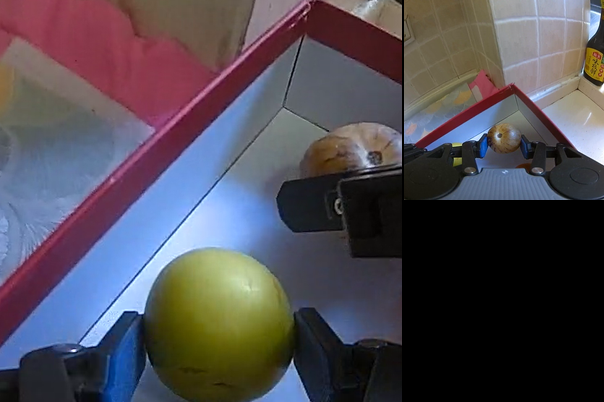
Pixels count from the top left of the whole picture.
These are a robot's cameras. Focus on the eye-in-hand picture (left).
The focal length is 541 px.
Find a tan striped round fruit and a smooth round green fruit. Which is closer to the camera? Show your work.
Tan striped round fruit: pixel (353, 146), depth ~ 18.4 cm
Smooth round green fruit: pixel (220, 325), depth ~ 12.7 cm
Comparison: 12.7 < 18.4
Answer: smooth round green fruit
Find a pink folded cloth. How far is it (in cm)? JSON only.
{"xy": [85, 33], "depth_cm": 26.8}
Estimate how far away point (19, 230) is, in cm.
20.3
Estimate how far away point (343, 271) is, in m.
0.214
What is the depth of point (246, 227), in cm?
22.0
